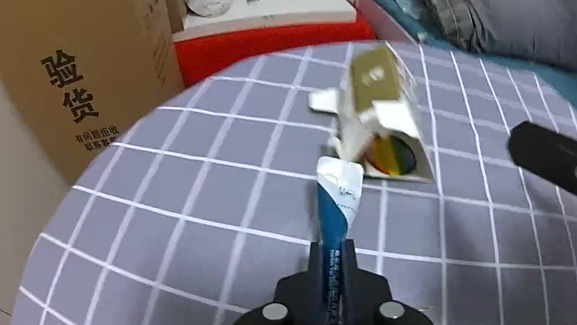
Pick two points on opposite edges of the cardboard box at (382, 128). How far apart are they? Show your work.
Actual size ≈ 7.9 cm
Edges: (348, 68), (411, 180)
Size in pixels = √((411 − 348)² + (180 − 68)²) = 129 px
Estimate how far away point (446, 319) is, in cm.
12.5
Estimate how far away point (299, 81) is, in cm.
22.1
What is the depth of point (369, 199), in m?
0.163
